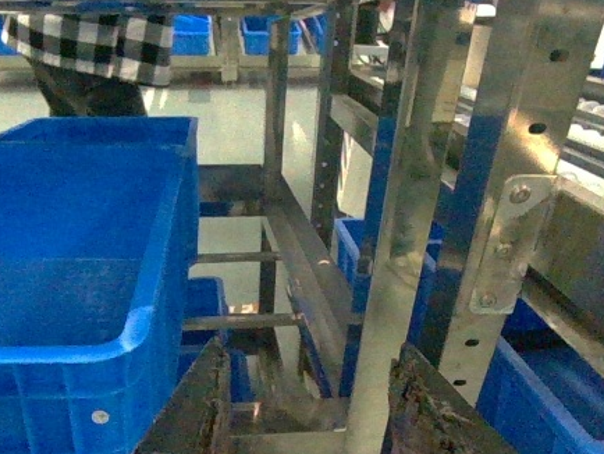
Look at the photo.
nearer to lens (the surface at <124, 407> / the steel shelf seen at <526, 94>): the surface at <124, 407>
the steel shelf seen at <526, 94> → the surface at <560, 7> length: 0.054 metres
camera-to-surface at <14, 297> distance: 0.642 metres
